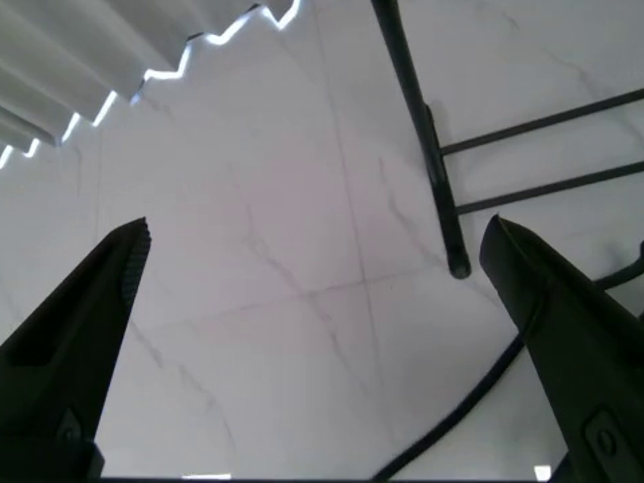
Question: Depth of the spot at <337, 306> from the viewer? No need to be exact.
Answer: 983mm

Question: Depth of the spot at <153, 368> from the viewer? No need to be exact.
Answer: 1091mm

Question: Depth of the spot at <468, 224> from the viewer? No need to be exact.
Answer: 939mm

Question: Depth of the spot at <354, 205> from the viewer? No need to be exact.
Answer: 1041mm

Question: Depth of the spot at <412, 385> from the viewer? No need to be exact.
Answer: 886mm

